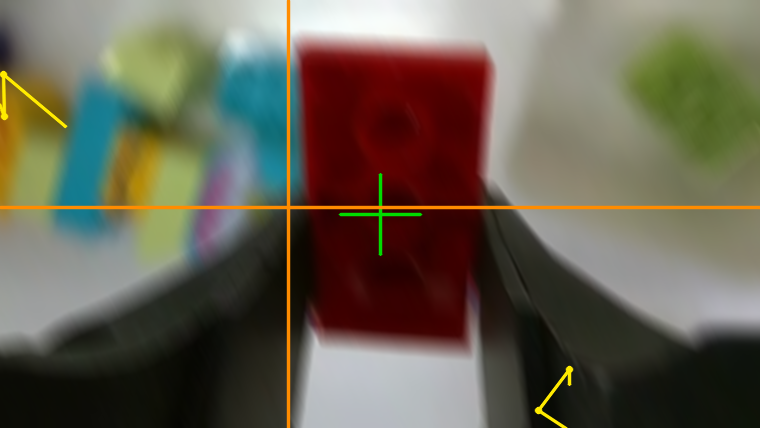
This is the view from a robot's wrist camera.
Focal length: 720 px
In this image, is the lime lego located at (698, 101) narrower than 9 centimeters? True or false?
true
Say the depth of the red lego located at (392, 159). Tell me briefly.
12.4 centimeters or so.
